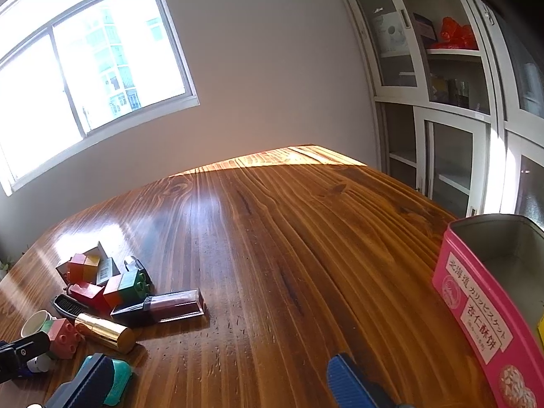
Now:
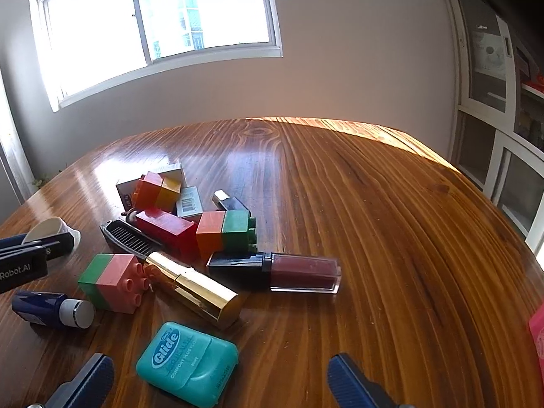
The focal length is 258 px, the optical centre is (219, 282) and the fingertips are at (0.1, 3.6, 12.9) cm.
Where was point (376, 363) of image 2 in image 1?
[231, 359]
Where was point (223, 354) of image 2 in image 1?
[117, 368]
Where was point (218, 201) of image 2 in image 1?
[126, 265]
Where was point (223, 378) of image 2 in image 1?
[121, 384]
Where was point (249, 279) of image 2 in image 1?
[138, 318]
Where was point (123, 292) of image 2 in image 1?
[60, 344]
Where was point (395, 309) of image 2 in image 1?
[255, 314]
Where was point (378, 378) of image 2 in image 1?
[232, 369]
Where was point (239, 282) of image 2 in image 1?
[133, 322]
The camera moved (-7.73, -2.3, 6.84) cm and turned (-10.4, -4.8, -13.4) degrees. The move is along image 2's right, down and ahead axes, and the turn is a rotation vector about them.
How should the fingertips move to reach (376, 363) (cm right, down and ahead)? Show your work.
Same point in image 1: (231, 359)
Lens distortion: too large to triangulate
Estimated depth ≈ 12.6 cm
Right of the camera ≈ 9.2 cm
Down from the camera ≈ 4.8 cm
Offset = (right, down, depth) - fingertips = (9.2, 4.8, 12.6) - (0.1, 3.6, 12.9) = (9.1, 1.2, -0.3) cm
Between the fingers? no
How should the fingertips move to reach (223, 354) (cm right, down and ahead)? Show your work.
Same point in image 1: (117, 368)
Lens distortion: too large to triangulate
Estimated depth ≈ 13.1 cm
Right of the camera = (x - centre x) × depth / focal length = (223 - 219) × 13.1 / 258 = 0.2 cm
Down from the camera = (y - centre y) × depth / focal length = (354 - 282) × 13.1 / 258 = 3.7 cm
Offset = (right, down, depth) - fingertips = (0.2, 3.7, 13.1) - (0.1, 3.6, 12.9) = (0.1, 0.1, 0.2) cm
Between the fingers? yes
